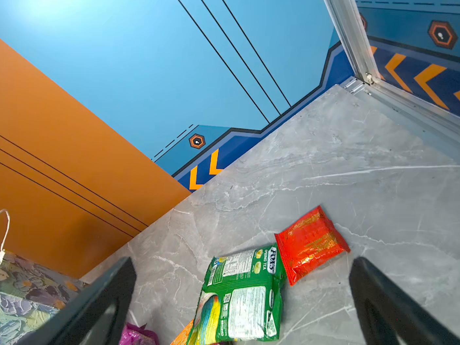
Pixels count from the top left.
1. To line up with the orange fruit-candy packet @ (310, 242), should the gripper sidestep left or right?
right
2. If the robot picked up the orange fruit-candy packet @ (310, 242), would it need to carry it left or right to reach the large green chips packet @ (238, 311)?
left
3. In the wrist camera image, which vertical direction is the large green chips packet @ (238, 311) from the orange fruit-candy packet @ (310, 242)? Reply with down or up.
down
